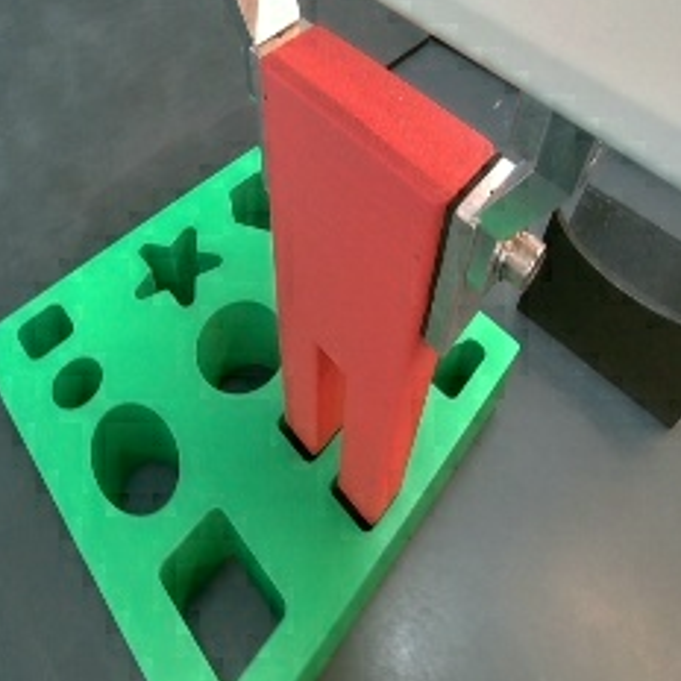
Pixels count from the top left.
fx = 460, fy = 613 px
### Tell me the distance between the camera and point (385,57). Report lengths in centimetres. Return JSON.
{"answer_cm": 52.8}

### does the camera sit more than 10 centimetres from point (239,535)
Return JSON.
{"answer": true}

### Which is nearer in depth, point (506,42) or point (385,397)? Return JSON.
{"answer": "point (506,42)"}

### What's the depth of point (670,526) in this frame in centimetres? Return JSON.
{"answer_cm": 27.8}

### How far is point (650,371) from where the picture was taken in centimetres? Return JSON.
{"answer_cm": 30.3}

